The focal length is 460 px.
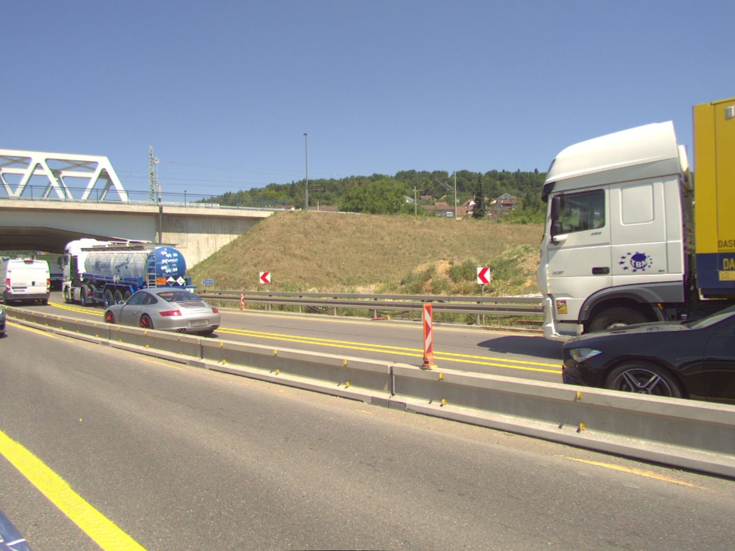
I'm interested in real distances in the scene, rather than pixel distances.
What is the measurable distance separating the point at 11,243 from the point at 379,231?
5470 centimetres

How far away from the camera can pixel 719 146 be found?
23.0ft

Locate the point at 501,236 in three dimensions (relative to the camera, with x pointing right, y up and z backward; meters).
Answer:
(14.64, 4.16, -51.15)

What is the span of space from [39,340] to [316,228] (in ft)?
104

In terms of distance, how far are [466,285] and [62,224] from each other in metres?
35.5

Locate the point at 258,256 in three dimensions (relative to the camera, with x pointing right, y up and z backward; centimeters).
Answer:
(-869, 149, -3618)

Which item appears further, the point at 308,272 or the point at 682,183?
the point at 308,272

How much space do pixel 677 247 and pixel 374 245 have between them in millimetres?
35212

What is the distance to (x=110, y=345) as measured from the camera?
32.6ft

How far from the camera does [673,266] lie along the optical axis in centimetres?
737

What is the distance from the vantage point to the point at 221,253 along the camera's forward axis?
4087 centimetres

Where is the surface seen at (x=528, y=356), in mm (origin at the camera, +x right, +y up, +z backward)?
(3069, -1499, -8970)

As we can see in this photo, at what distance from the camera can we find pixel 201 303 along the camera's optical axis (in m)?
11.0

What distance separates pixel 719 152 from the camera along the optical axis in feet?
23.0

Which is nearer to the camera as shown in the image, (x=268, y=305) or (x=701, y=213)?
(x=701, y=213)

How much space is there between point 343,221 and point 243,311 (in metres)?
26.6

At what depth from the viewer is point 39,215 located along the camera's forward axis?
127 feet

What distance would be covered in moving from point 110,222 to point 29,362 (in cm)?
3745

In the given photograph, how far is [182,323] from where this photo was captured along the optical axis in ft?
33.7

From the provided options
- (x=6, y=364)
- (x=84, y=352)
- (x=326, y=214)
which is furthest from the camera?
(x=326, y=214)

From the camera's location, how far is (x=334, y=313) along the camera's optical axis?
17.9m

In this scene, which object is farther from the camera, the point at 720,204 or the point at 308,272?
the point at 308,272

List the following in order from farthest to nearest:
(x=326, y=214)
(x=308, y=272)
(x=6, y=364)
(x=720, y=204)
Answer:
(x=326, y=214), (x=308, y=272), (x=6, y=364), (x=720, y=204)
